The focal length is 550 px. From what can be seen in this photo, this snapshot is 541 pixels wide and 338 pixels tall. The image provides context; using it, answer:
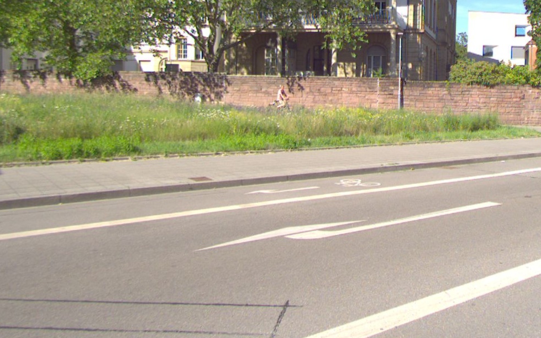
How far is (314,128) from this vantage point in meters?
17.0

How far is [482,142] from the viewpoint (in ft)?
56.3

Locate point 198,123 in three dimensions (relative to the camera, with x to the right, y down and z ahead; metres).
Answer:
(-1.91, -1.21, 15.16)

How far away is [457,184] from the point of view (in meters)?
9.91

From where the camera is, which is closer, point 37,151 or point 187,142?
point 37,151

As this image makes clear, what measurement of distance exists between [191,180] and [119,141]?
10.6 ft

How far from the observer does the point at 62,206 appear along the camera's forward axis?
8211 millimetres

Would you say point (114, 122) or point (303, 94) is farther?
point (303, 94)

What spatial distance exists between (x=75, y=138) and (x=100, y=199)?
11.5 ft

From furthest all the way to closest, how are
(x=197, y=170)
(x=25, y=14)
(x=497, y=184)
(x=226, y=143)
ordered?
(x=25, y=14), (x=226, y=143), (x=197, y=170), (x=497, y=184)

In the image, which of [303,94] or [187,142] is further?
[303,94]

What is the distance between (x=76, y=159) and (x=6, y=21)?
102ft

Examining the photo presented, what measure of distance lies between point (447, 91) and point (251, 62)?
21.0 metres

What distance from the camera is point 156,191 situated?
368 inches

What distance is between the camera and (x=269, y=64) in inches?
1678

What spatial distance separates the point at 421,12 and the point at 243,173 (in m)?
33.7

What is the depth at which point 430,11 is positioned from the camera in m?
44.4

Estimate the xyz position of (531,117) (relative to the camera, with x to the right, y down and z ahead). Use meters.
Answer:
(14.45, -2.65, 28.70)

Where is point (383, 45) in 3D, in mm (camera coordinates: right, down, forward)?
(8860, -9276, 41660)

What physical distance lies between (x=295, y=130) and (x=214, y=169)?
20.5 feet

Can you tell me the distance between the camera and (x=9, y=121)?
1268 centimetres

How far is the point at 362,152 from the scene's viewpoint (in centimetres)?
1408

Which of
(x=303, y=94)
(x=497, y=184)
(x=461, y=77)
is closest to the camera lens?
(x=497, y=184)
